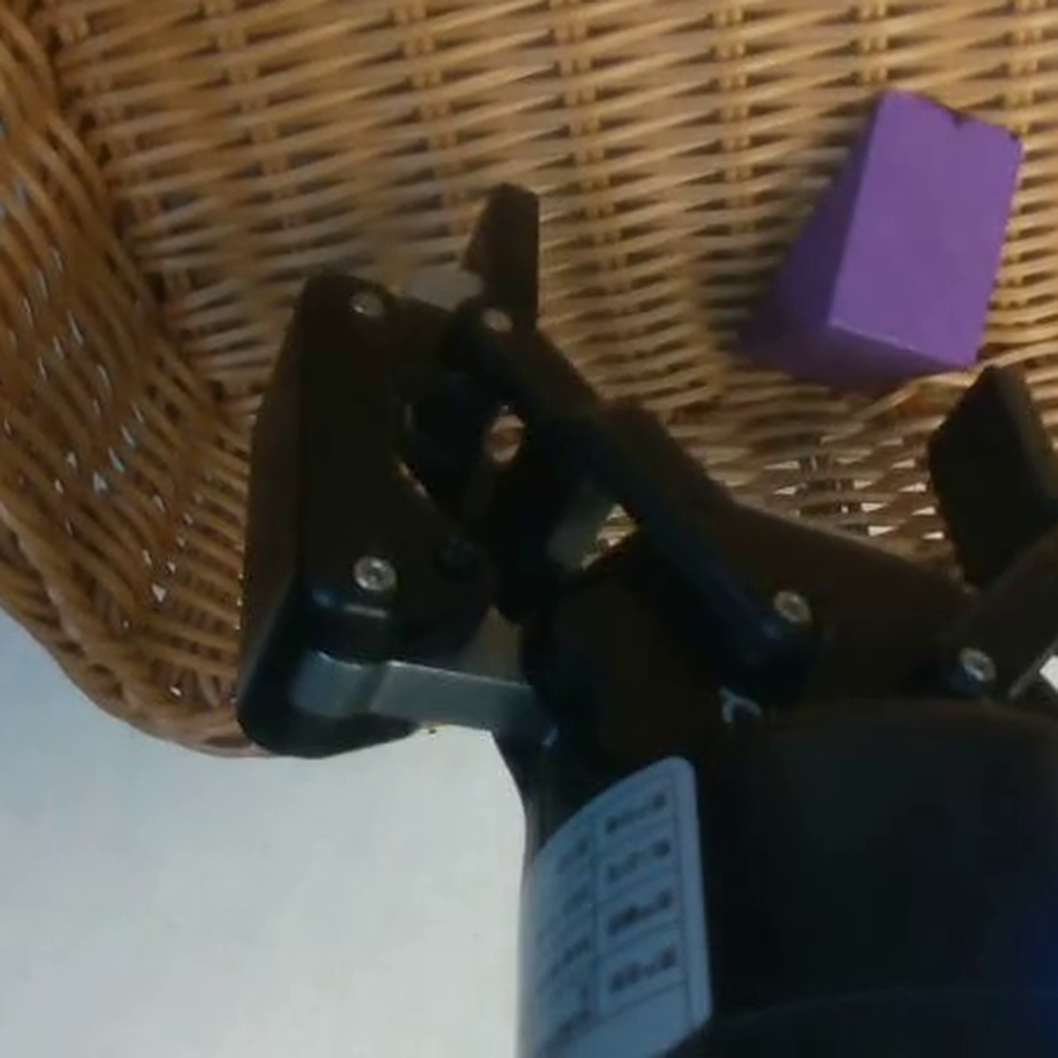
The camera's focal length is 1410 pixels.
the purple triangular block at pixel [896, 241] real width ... 1.4 inches
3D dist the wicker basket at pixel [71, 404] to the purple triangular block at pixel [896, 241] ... 5.8 inches
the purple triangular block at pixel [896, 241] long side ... 2.2 inches
